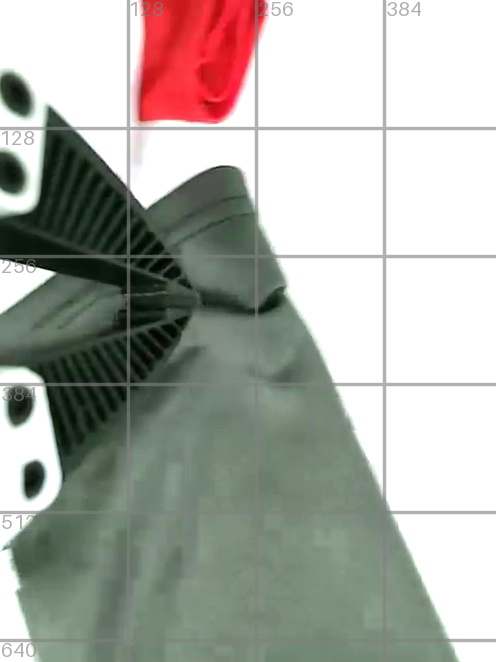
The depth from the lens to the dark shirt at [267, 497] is sixteen centimetres.
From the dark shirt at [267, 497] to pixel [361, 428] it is four centimetres.
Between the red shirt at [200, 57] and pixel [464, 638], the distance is nineteen centimetres.
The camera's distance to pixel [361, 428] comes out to fifteen centimetres.
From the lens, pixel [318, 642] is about fifteen centimetres away.
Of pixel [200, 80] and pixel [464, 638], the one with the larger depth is pixel [200, 80].
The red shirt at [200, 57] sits fifteen centimetres from the camera.
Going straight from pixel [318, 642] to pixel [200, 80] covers nineteen centimetres.
